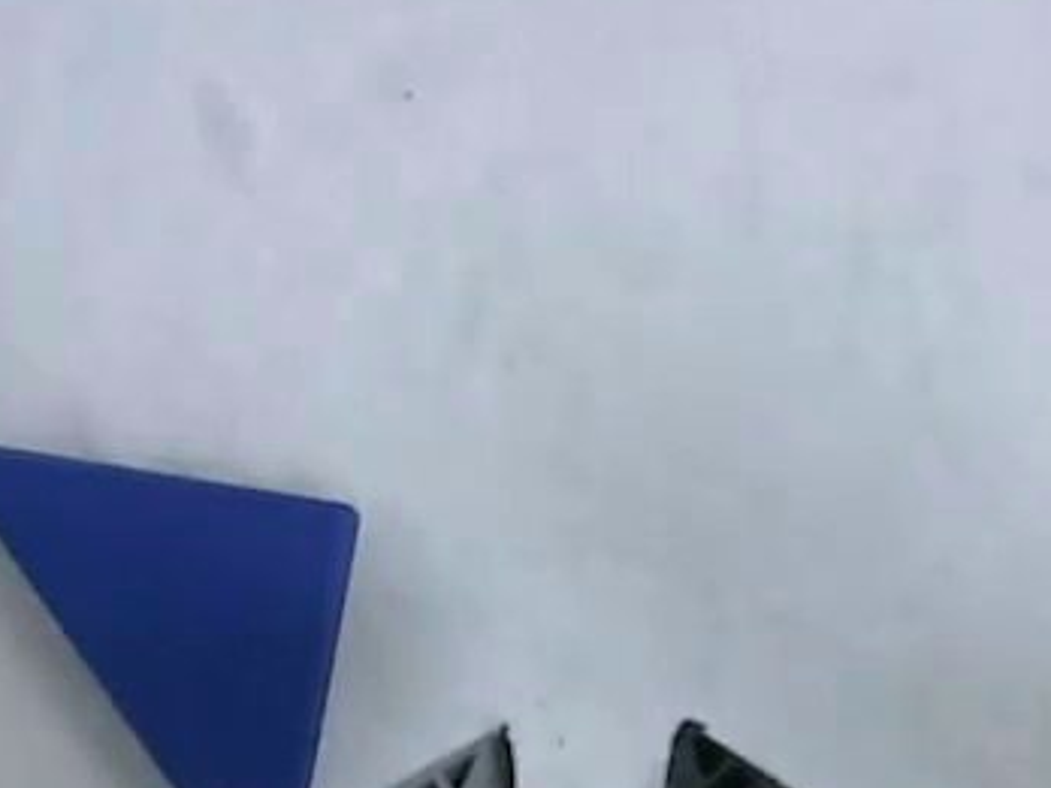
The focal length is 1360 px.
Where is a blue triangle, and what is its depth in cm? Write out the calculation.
Pixel: (188, 599)
Endpoints: (88, 666), (320, 501)
Size in the image = sqrt((320 - 88)^2 + (666 - 501)^2) = 285 px
Actual size ≈ 3.0 cm
Distance from the camera = focal length * actual size / size in the image = 1360 * 3.0 / 285 = 14.3 cm
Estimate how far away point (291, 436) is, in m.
0.156
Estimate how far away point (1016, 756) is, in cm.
15.8
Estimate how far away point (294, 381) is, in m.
0.157
